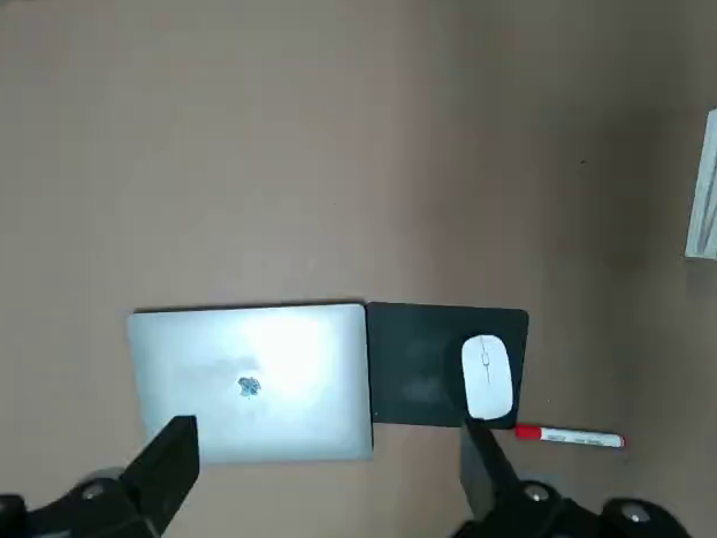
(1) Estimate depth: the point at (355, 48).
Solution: 0.522 metres.
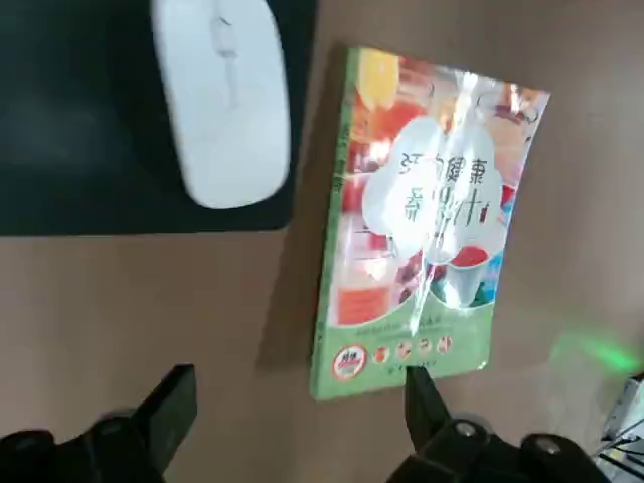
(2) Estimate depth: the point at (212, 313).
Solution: 0.254 metres.
